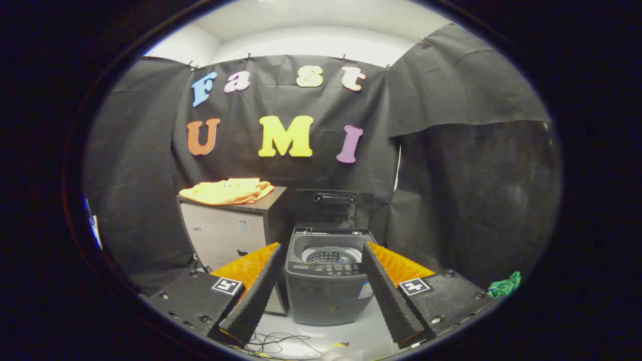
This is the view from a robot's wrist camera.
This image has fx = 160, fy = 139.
I'm trying to figure out if the drum at (331, 255) or the orange garment at (226, 192) is closer to the camera. Which?
The orange garment.
Could you tell me how far apart pixel (220, 135) and the grey top-loading washing machine at (326, 288) really are, in mm? Roughly is fine.
1225 mm.
is the low cabinet at (228, 231) closer than 240 mm to the camera
No.
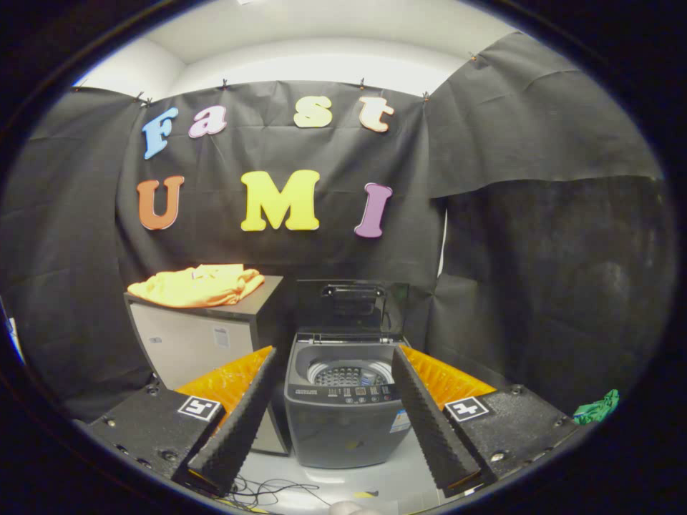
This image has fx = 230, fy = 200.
I'm trying to figure out if pixel (370, 201) or the small top-loading washing machine at (343, 415) is closer to the camera. Which?
The small top-loading washing machine at (343, 415).
Could you tell me how far apart the low cabinet at (201, 335) and the small top-loading washing machine at (343, 415) really are, in mm? Roughly is fine.
431 mm.
is the orange garment at (197, 285) closer than 300 mm to the camera
No.
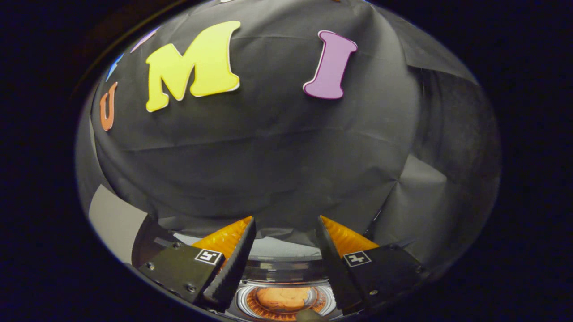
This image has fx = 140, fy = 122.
Could you tell me how far apart the black booth wall at (277, 147) and pixel (360, 91) really are, in mm? Roughly is fine.
352 mm.
is the black booth wall at (277, 147) closer than 1100 mm to the camera
Yes.
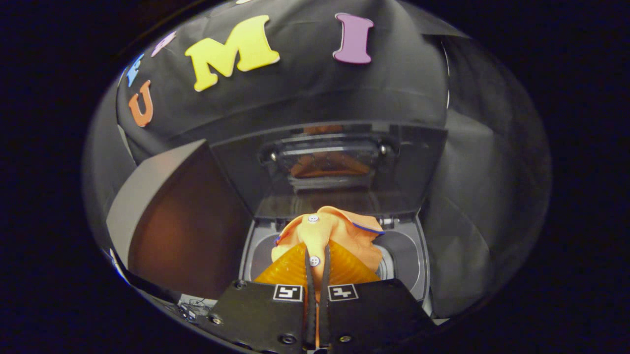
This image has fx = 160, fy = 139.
Could you tell me how far apart pixel (255, 170) and the washing machine at (408, 255) really are, in mm? Roughly is fine.
354 mm.
is the washing machine at (408, 255) closer than 130 mm to the camera
No.
